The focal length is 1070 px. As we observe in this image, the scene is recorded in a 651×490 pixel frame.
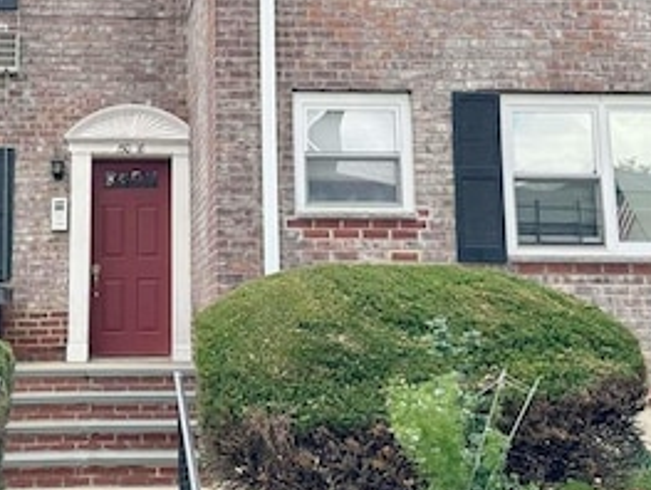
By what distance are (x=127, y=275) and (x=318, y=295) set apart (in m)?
4.92

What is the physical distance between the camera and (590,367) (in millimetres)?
6084

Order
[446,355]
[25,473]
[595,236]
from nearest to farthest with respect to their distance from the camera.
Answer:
[446,355]
[25,473]
[595,236]

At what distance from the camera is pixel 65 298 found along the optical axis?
10517 millimetres

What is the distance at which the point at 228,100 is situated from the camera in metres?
8.63

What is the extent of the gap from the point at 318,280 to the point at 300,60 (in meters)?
2.98

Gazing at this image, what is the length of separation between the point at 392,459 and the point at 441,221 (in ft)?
11.4

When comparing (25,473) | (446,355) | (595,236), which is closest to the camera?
(446,355)

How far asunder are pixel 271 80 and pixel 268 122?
13.7 inches

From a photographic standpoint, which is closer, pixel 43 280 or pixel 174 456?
pixel 174 456

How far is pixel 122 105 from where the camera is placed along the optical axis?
10802 millimetres

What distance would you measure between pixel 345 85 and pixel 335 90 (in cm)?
9

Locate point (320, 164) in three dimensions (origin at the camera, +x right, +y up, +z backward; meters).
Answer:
(-0.05, 0.66, -8.86)

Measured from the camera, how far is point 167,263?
35.4 ft

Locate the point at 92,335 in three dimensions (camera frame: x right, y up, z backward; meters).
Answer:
(-2.30, -0.90, -10.58)

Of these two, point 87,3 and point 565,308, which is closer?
point 565,308

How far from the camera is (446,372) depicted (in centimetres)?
586

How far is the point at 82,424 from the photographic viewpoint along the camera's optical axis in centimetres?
816

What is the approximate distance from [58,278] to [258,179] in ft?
9.71

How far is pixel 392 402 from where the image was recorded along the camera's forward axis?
5475mm

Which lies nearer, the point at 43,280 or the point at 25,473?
the point at 25,473

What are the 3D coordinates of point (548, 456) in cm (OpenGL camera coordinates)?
(114, -109, -604)

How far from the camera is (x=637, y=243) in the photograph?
9.26m
